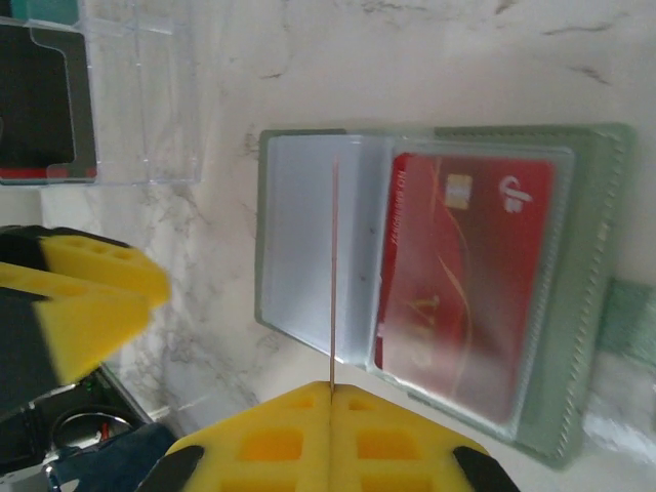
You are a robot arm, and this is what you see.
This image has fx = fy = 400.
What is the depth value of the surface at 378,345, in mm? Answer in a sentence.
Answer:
I'd estimate 161 mm.
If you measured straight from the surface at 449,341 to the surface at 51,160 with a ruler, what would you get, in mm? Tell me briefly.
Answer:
About 259 mm.
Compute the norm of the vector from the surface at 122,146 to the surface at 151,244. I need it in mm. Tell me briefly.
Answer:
roughly 95 mm
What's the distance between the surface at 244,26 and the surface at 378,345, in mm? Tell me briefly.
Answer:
Close to 179 mm.
